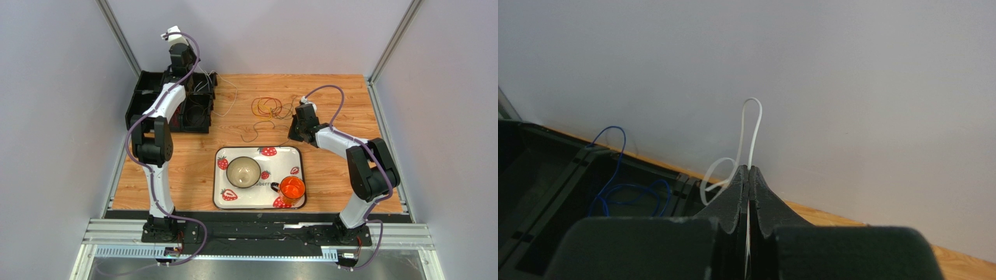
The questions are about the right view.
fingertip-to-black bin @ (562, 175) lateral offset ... left: 0.212 m
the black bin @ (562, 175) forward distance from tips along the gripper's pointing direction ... 0.069 m
